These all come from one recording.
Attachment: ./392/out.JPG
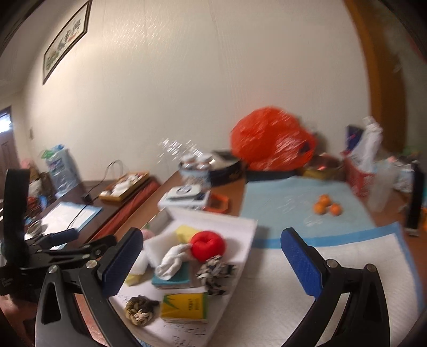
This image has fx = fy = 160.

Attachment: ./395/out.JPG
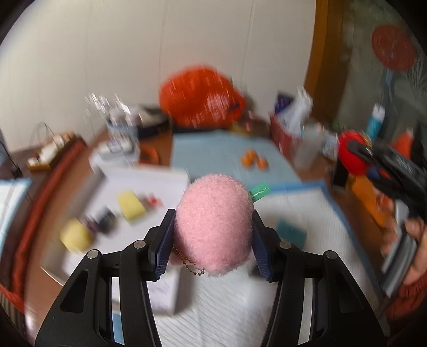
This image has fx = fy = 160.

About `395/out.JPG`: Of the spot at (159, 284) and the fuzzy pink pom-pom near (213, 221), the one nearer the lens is the fuzzy pink pom-pom near (213, 221).
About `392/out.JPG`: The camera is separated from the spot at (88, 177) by 1189 mm.
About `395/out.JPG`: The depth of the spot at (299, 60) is 642 mm.
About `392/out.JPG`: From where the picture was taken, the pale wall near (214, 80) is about 662 mm away.
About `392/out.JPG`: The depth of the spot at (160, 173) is 965 mm.
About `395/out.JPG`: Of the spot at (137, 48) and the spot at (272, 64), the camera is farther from the spot at (272, 64).
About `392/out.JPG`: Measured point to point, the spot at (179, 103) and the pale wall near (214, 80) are 211 mm apart.
